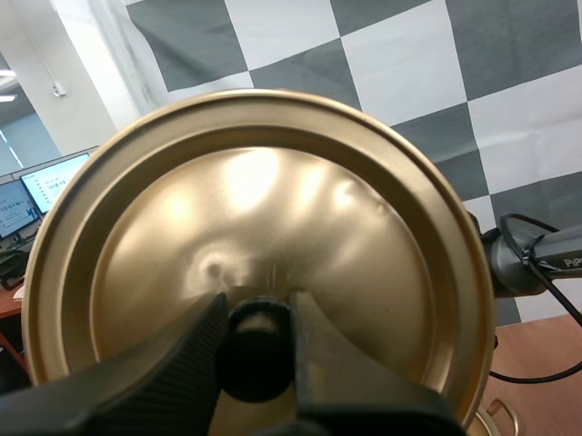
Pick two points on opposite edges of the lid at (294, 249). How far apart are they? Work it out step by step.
Real span ≈ 16.9 cm
Edge pixels: (43, 225), (486, 268)
Apparent span = √((486 − 43)² + (268 − 225)²) = 445 px
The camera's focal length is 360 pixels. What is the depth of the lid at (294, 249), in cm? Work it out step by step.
Depth = focal length × real span ÷ apparent span = 360 × 16.9 ÷ 445 = 13.7 cm
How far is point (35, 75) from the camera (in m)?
2.96
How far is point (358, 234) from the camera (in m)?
0.14
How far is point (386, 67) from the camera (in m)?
0.56
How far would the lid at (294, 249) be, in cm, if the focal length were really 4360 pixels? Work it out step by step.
Depth = focal length × real span ÷ apparent span = 4360 × 16.9 ÷ 445 = 165.6 cm
